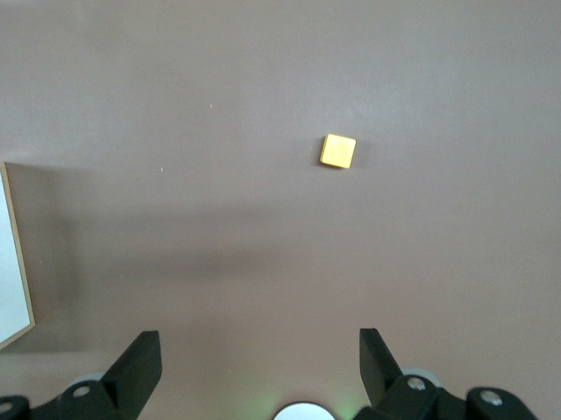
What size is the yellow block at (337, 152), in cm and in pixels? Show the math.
True size ≈ 5.4 cm
Opposite edges: (334, 166), (341, 136)
Size in the image = √((341 - 334)² + (166 - 136)²) = 31 px
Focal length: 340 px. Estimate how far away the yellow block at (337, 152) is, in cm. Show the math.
Depth = focal length × true size / size in the image = 340 × 5.4 / 31 = 59.2 cm
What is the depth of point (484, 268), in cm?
66.4
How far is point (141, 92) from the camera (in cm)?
63.1
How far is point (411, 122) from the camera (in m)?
0.62
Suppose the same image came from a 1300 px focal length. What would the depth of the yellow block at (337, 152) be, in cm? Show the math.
Depth = focal length × true size / size in the image = 1300 × 5.4 / 31 = 226.5 cm
